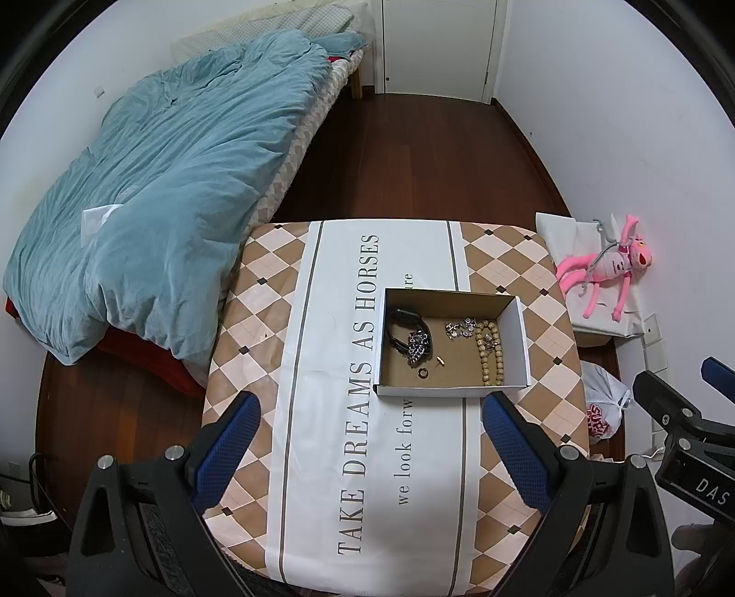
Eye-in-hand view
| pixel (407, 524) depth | 27.0 cm. |
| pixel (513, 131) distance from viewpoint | 141.3 cm. |
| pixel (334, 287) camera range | 42.0 cm. |
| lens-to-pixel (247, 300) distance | 41.6 cm. |
